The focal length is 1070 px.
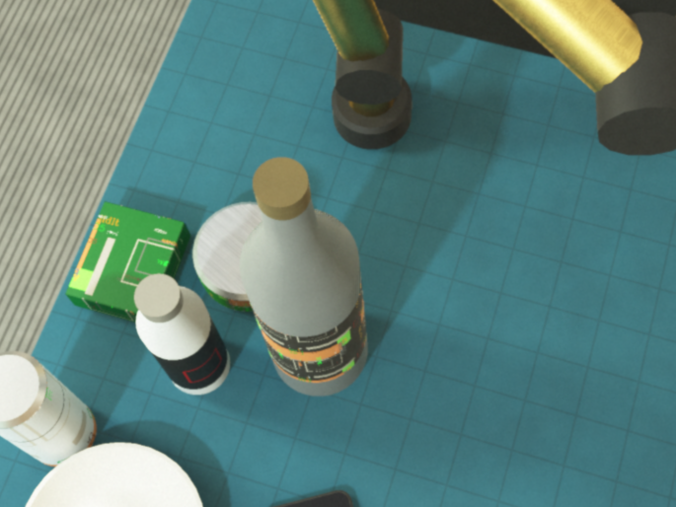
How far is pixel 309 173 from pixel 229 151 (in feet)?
0.239

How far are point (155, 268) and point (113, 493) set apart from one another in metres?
0.175

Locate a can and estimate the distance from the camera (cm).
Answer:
(31, 407), 70.6 cm

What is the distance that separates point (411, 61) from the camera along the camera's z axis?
3.106 feet

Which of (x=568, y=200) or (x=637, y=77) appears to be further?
(x=568, y=200)

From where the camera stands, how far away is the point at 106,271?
85.4cm

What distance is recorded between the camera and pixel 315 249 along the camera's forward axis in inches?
24.79

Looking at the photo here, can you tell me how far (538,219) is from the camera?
882 millimetres

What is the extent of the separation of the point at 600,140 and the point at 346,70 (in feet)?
0.979

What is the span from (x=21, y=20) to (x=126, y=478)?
1512mm

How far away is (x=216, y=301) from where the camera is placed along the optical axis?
864mm

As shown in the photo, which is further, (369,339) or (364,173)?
(364,173)

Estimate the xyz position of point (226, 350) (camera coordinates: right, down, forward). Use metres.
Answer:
(-0.087, 0.076, 0.835)

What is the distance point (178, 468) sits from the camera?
0.791 meters

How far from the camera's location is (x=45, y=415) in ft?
2.376

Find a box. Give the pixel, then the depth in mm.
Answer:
[125,258], 857 mm

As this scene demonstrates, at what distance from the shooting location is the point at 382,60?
2.661 ft

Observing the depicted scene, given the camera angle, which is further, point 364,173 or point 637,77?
point 364,173

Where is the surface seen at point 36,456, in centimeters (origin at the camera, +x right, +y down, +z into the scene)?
(-22.1, 14.8, 78.8)

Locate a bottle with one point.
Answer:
(181, 334)
